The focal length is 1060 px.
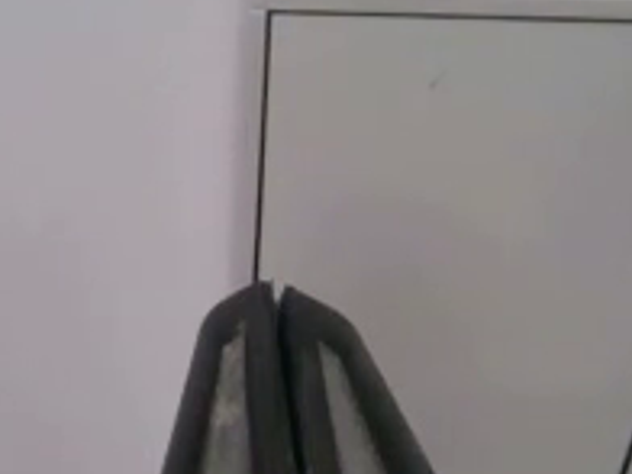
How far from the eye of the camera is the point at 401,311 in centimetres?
70.3

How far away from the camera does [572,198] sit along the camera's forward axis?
667 millimetres

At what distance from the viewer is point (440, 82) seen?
2.030ft

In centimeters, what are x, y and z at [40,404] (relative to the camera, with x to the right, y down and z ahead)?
(-30.8, 18.6, 113.5)

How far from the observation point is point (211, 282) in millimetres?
1058

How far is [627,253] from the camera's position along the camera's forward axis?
0.693 meters

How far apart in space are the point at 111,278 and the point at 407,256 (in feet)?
1.502

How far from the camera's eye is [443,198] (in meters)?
0.659

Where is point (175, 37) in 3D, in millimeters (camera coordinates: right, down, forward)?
(-124, -170, 928)

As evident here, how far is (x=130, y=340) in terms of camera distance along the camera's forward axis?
109.4 centimetres

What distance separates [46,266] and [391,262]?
47.9 centimetres

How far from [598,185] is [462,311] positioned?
11.5 centimetres

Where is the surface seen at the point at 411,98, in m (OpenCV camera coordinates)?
(0.051, -0.076, 0.622)

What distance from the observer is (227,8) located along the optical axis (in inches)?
35.93

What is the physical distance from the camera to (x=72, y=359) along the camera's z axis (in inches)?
43.50
